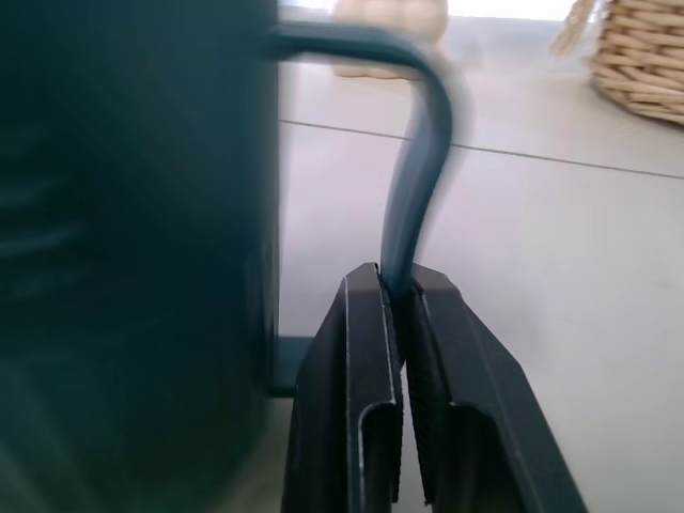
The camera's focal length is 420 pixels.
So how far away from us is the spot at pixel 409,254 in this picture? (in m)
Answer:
~0.077 metres
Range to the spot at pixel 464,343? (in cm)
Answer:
~6.5 centimetres
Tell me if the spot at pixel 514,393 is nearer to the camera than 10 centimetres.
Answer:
yes
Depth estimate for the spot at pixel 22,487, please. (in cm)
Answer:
~6.5 centimetres
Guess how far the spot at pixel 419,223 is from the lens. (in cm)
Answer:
~7.6 centimetres
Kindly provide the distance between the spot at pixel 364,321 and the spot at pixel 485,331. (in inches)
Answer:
~0.8 inches
